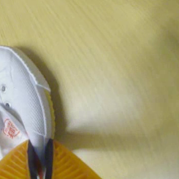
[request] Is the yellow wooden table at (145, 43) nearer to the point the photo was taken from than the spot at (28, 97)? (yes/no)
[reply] No.
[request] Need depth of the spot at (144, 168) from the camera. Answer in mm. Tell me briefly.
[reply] The depth of the spot at (144, 168) is 167 millimeters.
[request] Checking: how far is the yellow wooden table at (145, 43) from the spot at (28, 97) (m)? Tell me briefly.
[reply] The distance from the yellow wooden table at (145, 43) to the spot at (28, 97) is 0.135 meters.
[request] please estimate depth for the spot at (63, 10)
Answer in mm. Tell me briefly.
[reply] In this image, the depth of the spot at (63, 10) is roughly 188 millimeters.
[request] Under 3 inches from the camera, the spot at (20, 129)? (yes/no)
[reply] No.
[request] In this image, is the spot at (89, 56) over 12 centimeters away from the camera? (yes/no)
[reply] Yes.
